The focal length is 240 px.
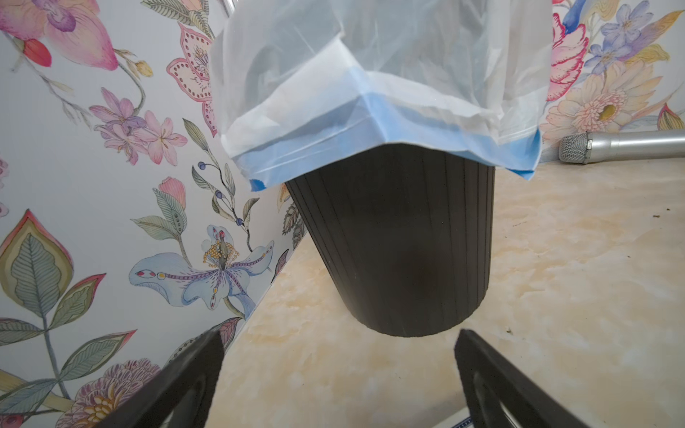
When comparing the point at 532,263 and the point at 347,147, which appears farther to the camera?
the point at 532,263

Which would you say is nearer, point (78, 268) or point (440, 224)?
point (440, 224)

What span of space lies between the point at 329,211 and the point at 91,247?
26.8 centimetres

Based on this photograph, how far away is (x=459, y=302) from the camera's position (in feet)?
0.758

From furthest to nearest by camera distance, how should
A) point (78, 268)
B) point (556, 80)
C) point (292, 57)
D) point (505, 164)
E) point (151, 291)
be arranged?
point (556, 80) → point (151, 291) → point (78, 268) → point (505, 164) → point (292, 57)

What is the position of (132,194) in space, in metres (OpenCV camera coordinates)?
(-0.253, -0.022, 0.288)

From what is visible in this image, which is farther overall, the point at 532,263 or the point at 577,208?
the point at 577,208

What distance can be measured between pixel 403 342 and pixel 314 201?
16.3 cm

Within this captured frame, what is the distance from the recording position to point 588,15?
1.107ft

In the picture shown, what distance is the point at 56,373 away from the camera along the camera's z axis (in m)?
0.229

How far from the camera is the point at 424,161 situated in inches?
5.82

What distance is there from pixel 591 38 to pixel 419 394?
1.644 ft

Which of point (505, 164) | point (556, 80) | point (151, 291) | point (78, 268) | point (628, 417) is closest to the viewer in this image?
point (505, 164)

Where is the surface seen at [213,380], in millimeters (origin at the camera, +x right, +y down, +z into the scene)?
(-48, 58, 90)

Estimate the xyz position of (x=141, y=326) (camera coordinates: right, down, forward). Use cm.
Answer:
(-23.8, 12.5, 28.8)

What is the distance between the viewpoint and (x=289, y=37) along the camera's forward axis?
9.0 centimetres

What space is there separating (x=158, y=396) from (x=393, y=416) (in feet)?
0.623

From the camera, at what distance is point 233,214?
0.413 meters

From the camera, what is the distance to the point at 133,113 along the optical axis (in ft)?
0.988

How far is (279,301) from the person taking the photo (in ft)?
1.146

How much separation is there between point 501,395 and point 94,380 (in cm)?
36.8

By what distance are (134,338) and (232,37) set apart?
335 mm

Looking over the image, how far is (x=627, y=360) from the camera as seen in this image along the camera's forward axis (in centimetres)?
18.0
